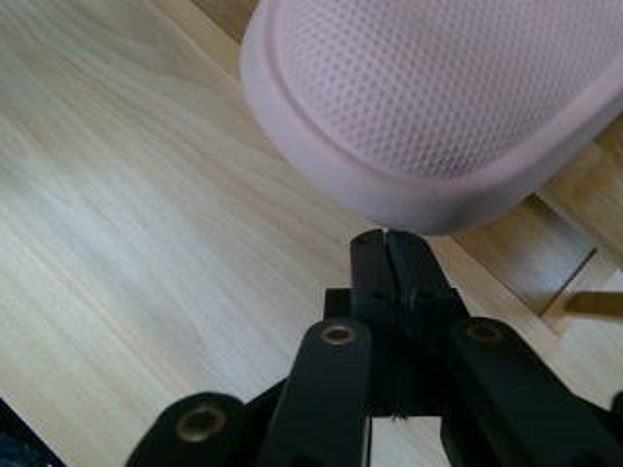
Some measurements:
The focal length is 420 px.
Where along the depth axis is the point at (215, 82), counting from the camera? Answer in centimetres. 33.1
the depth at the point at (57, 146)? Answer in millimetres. 333
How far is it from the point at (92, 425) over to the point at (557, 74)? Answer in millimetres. 344
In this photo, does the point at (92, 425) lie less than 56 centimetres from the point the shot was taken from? Yes.
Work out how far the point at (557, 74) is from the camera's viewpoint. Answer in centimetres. 10.7
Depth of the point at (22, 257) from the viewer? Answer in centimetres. 32.5
